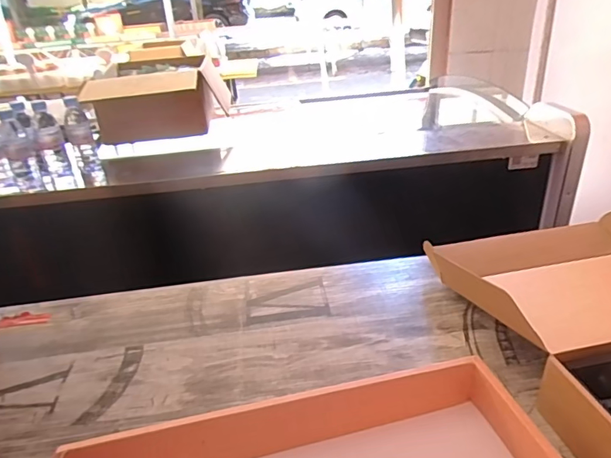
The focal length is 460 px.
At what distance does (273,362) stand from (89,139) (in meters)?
0.82

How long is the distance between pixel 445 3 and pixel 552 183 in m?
1.39

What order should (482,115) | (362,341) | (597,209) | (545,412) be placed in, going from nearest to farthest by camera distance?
(545,412), (362,341), (597,209), (482,115)

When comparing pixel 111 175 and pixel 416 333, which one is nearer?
pixel 416 333

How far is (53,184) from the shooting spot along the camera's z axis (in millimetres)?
1205

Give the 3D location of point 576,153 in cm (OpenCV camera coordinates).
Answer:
(69.3, -19.2, 118.4)

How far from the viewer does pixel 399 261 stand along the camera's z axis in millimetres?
879

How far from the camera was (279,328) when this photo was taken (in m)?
0.73

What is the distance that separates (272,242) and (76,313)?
0.58 metres

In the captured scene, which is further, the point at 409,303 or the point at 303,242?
the point at 303,242

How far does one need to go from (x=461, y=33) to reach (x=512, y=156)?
1242mm

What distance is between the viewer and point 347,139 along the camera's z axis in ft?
7.78

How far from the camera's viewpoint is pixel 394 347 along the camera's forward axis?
26.38 inches

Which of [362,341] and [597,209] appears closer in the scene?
[362,341]

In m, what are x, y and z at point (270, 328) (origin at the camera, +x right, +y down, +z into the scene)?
(-0.054, 0.157, 0.728)

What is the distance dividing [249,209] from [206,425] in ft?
2.51

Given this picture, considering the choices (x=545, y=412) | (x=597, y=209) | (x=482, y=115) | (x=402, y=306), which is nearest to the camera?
(x=545, y=412)

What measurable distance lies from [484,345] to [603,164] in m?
1.46

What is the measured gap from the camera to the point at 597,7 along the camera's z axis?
1.73 m

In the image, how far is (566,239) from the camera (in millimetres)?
825

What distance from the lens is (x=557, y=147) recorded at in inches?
47.67

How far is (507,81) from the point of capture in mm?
2210

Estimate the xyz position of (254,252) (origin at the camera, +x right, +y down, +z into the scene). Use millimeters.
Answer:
(-142, 66, 1293)
